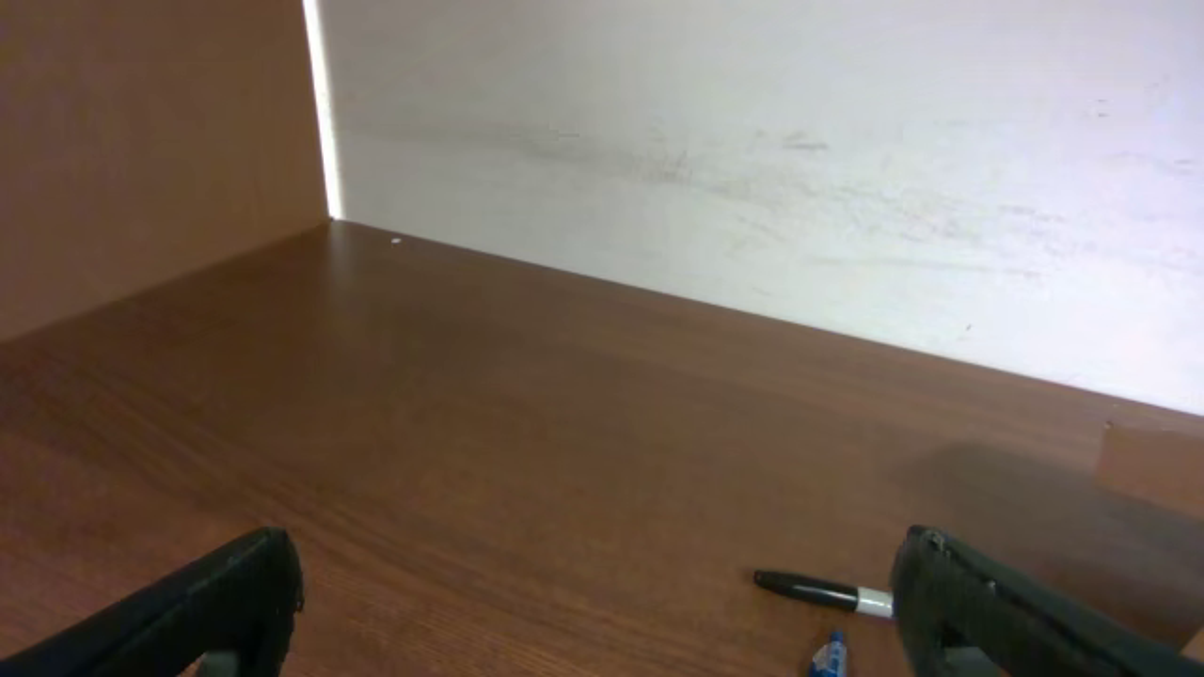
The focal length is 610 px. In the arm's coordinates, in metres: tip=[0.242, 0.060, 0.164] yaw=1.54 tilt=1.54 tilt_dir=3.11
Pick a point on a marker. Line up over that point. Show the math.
Marker: at (823, 593)
Going straight down, the gripper lands: below the picture
Gap right in the picture ≈ 0.131 m
Gap up in the picture ≈ 0.145 m
Picture right, in the arm's axes = (cos(yaw), sin(yaw)) = (cos(1.54), sin(1.54)) = (0.031, 1.000)
Picture up, in the arm's axes = (-sin(yaw), cos(yaw)) = (-1.000, 0.031)
Move = gap right · picture right + gap up · picture up = 0.131 · (0.031, 1.000) + 0.145 · (-1.000, 0.031) = (-0.141, 0.135) m
Target = tip + move = (0.242, 0.060) + (-0.141, 0.135) = (0.101, 0.195) m
Distance to move = √((-0.141)² + 0.135²) = 0.195 m
Lined up before moving (within 0.02 m)? 0.195 ≥ 0.02, so no
